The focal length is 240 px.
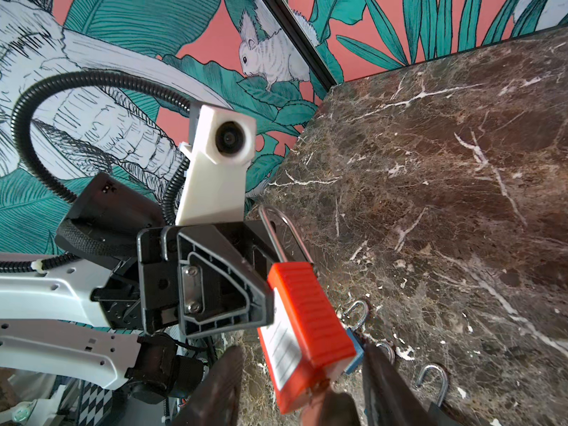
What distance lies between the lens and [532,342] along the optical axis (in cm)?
18.7

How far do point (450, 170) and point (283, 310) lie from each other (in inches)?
13.21

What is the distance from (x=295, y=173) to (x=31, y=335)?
20.95 inches

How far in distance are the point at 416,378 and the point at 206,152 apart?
0.921 feet

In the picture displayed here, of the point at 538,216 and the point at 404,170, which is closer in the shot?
the point at 538,216

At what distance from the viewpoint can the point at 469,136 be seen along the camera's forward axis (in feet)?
1.067

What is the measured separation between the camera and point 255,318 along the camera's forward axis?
4.52 inches

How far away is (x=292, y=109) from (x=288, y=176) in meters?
0.238

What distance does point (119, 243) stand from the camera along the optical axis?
203 millimetres

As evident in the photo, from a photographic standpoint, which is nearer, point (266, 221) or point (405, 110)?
point (266, 221)

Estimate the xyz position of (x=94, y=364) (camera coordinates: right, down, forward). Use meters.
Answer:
(-0.264, 0.199, 0.347)

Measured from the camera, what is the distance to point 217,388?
69 millimetres

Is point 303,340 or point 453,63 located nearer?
point 303,340

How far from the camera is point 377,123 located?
49.2cm

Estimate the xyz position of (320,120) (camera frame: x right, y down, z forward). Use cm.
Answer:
(10.6, -24.9, 69.1)

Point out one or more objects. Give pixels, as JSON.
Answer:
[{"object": "shackle", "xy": [285, 236]}]

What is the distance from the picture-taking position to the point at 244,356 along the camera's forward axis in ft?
1.403

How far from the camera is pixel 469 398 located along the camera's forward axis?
198 mm
